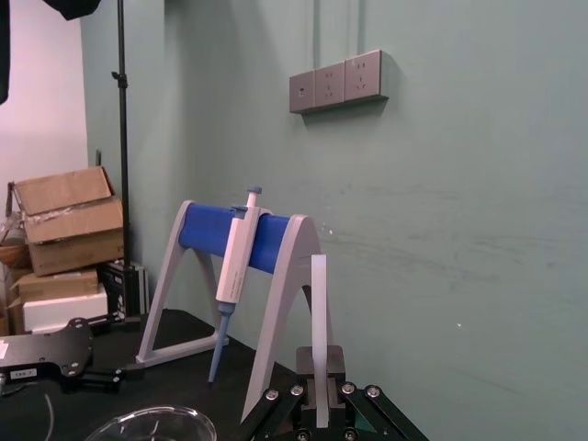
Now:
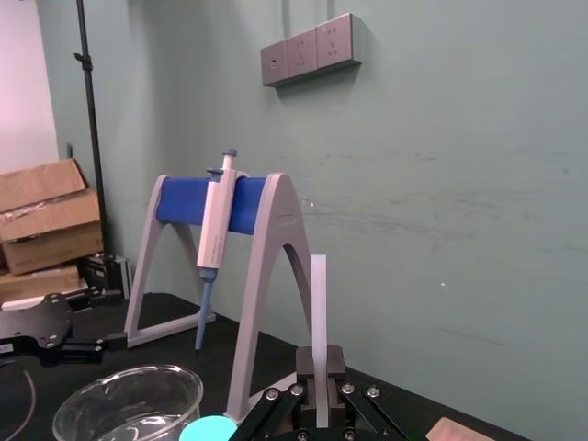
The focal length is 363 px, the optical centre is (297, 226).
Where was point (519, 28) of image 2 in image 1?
[550, 76]
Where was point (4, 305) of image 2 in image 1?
[25, 305]
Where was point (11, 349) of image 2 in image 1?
[35, 374]
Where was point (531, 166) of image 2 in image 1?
[557, 215]
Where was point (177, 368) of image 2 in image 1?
[194, 412]
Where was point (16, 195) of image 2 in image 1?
[45, 199]
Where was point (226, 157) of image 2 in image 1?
[251, 194]
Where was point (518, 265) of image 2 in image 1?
[539, 314]
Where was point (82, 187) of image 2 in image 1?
[107, 195]
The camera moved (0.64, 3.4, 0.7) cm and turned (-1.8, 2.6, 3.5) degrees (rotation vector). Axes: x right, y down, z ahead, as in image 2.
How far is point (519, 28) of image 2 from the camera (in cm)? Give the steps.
Match in image 1: (550, 76)
Lens distortion: small
With the camera's turn undone = (550, 76) rotated by (1.8, -2.6, -3.5) degrees = (520, 53)
Shift in y = 53 - 28 = 25 px
Pixels from centre = 53 - 226 = -173 px
Depth = (focal length * move down - pixels from centre * move ahead) / shift = (363 * 3.4 - (-173) * 0.7) / 25 = (1234.2 - (-121.1)) / 25 = 1355.3 / 25 = 54.2 cm
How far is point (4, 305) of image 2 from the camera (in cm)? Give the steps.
Match in image 1: (25, 305)
Lens distortion: small
With the camera's turn undone = (25, 305) rotated by (1.8, -2.6, -3.5) degrees = (6, 313)
Shift in y = 313 - 305 = 8 px, too small to triangulate
Estimated depth ~ 142.4 cm
